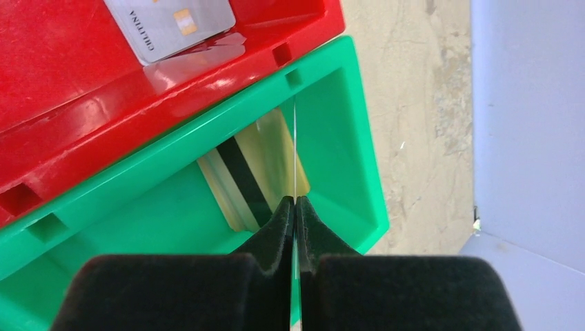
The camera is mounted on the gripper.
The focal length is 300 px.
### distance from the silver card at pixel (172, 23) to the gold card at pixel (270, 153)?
approx. 3.6 in

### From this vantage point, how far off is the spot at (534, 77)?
approx. 13.6 in

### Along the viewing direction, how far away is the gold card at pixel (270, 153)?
approx. 7.8 in

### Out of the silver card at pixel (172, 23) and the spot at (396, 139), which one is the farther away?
the spot at (396, 139)

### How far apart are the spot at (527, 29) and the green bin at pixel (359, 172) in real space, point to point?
approx. 12.4 in

